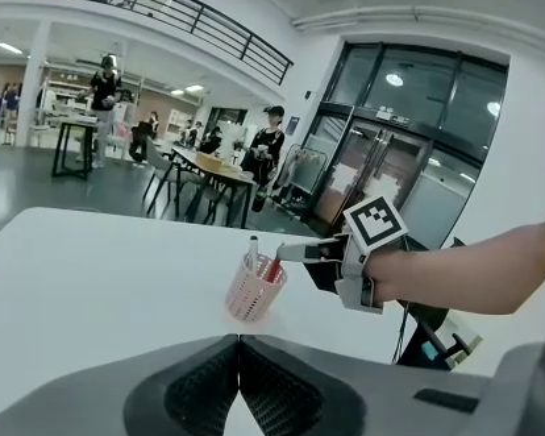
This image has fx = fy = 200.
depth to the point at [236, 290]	316 millimetres
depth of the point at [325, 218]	4232 millimetres
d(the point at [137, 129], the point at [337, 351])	4667 millimetres
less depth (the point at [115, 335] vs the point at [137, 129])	the point at [115, 335]
